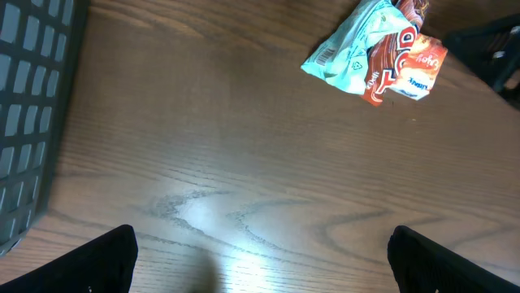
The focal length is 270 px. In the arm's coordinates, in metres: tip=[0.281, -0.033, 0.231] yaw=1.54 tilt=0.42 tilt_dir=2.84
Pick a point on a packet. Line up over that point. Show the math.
Packet: at (414, 82)
Where the gripper would land: (238, 163)
Offset right in the image ≈ 0.208 m
Offset up in the image ≈ 0.101 m
Image right, in the arm's axes = (cos(yaw), sin(yaw)) = (cos(1.54), sin(1.54)) = (0.031, 1.000)
Image up, in the arm's axes = (-sin(yaw), cos(yaw)) = (-1.000, 0.031)
Move = offset right × image right + offset up × image up = 0.208 × (0.031, 1.000) + 0.101 × (-1.000, 0.031) = (-0.095, 0.211) m
Target = tip + move = (0.281, -0.033) + (-0.095, 0.211) = (0.186, 0.178) m
Length of the move = √((-0.095)² + 0.211²) = 0.231 m
Already lined up (within 0.02 m)? 0.231 ≥ 0.02, so no
